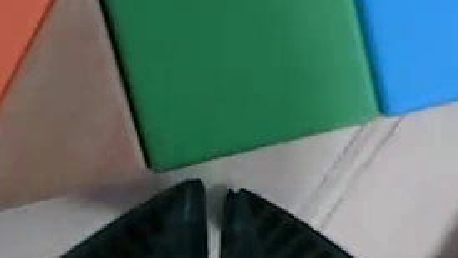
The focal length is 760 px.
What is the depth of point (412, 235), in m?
0.131
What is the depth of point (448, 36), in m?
0.116
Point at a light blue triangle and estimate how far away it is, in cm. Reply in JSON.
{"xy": [448, 34], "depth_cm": 11.6}
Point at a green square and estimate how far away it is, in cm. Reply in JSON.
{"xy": [229, 2], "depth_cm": 11.5}
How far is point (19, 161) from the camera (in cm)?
12.2
